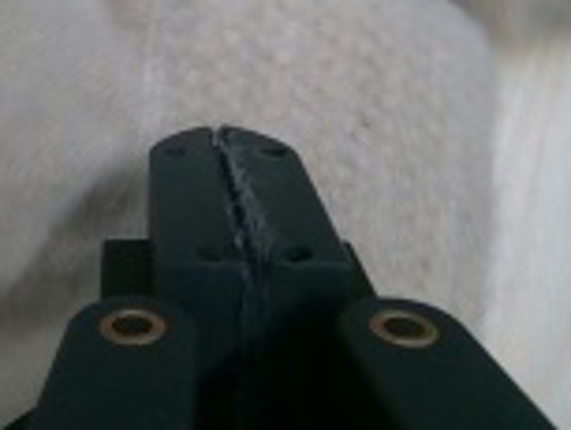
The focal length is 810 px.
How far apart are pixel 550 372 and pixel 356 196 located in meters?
0.050

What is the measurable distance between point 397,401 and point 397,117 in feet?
0.210

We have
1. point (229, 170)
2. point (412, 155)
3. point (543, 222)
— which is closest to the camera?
point (229, 170)

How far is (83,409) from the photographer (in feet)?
0.197

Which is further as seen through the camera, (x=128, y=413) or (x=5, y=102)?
(x=5, y=102)

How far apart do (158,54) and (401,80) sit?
3.8 cm

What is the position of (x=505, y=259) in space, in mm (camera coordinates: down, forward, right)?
(7, 145, 36)

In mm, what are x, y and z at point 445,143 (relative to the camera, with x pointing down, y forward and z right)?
(-11, 130, 24)

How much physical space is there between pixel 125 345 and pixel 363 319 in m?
0.021

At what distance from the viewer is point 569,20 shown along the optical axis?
6.37 inches

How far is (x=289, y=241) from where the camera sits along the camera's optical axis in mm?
81

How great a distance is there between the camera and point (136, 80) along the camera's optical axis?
0.105 metres

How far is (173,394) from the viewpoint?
0.063m

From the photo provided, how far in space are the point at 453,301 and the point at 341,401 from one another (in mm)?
66

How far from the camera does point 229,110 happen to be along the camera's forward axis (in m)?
0.110

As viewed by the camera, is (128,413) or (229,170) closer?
(128,413)

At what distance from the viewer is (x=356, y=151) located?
4.61 inches

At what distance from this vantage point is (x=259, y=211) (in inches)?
3.37

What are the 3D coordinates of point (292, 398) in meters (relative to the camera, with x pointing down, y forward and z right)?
(0.017, 0.080, 0.000)

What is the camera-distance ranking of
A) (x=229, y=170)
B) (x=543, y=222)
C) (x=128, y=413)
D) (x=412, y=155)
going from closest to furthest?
(x=128, y=413)
(x=229, y=170)
(x=412, y=155)
(x=543, y=222)

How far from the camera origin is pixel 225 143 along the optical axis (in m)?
0.098

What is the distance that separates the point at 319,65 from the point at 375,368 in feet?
0.195
